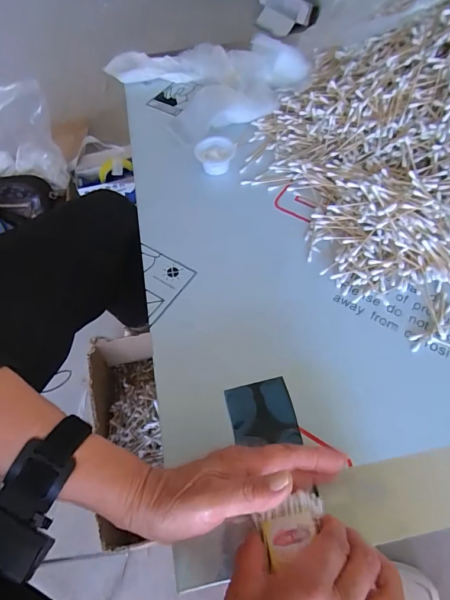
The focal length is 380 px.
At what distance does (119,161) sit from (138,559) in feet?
2.994

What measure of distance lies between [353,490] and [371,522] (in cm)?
2.5

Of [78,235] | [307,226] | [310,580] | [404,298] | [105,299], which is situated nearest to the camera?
[310,580]

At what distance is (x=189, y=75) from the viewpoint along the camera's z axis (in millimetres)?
636

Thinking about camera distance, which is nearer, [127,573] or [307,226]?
[307,226]

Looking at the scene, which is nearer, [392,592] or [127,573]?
[392,592]

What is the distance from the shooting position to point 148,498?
0.258 m

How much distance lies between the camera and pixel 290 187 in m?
0.496

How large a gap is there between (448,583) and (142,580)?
0.538m

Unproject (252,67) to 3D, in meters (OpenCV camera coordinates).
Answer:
(0.044, -0.363, 0.585)

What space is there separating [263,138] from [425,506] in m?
0.476

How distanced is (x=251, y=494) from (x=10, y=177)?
3.278 ft

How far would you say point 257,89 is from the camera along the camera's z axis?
1.915ft

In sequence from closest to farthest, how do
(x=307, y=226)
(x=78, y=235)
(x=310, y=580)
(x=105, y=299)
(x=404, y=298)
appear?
(x=310, y=580)
(x=404, y=298)
(x=307, y=226)
(x=78, y=235)
(x=105, y=299)

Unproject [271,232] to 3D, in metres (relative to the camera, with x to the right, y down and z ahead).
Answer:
(0.057, -0.084, 0.467)

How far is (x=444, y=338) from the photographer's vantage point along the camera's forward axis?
1.258 ft

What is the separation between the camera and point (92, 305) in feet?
2.009

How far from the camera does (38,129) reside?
1.004 metres

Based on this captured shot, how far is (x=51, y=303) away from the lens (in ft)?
2.012

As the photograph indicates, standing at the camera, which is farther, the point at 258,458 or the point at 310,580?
the point at 258,458

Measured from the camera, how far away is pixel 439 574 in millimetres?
682

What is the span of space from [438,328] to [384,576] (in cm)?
22.8

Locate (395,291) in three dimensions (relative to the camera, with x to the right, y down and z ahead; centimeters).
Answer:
(18.5, -1.0, 41.1)
